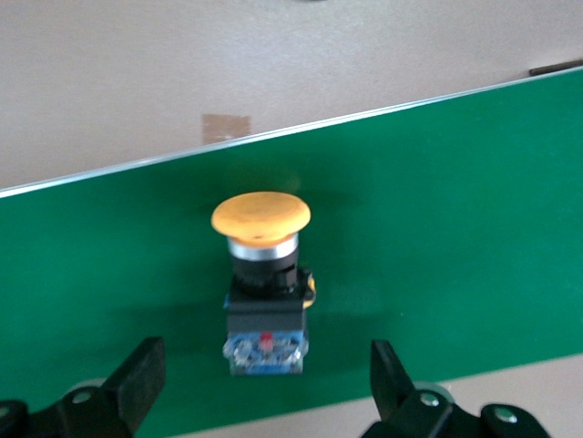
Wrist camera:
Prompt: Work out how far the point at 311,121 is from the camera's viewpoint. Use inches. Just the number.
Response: 8.6

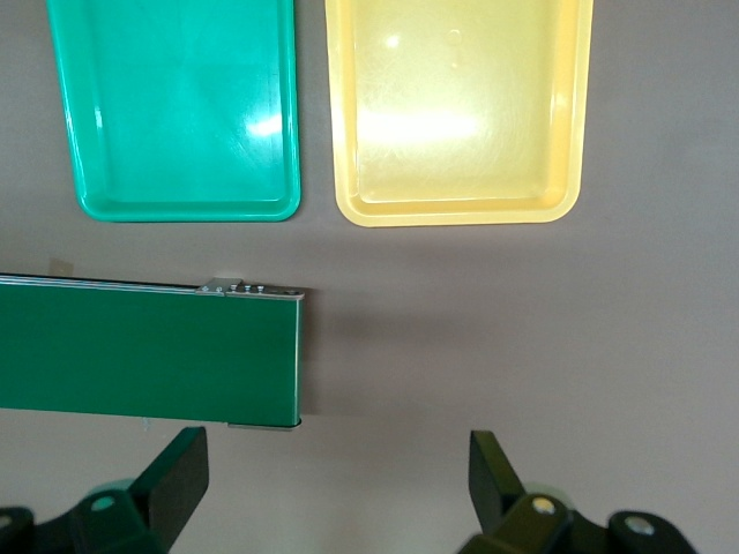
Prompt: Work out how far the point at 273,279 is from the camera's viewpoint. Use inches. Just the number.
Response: 21.2

